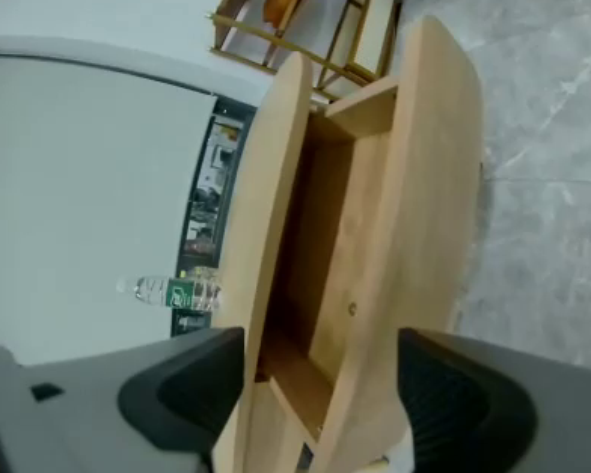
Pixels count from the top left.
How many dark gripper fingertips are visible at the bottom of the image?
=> There are two dark gripper fingertips visible.
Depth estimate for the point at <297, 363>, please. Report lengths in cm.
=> 32.1 centimeters
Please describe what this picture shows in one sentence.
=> The picture shows a sideways view, past a robotic gripper, of a light wooden piece of furniture with an open compartment and a clear bottle with a green label standing on top, beside a grey floor.
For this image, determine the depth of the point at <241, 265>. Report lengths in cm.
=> 33.2 centimeters
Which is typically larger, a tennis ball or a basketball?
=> A basketball is typically larger than a tennis ball.
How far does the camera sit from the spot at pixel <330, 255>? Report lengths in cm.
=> 33.6 centimeters
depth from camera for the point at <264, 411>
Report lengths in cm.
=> 29.0 centimeters
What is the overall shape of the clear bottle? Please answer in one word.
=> Cylindrical
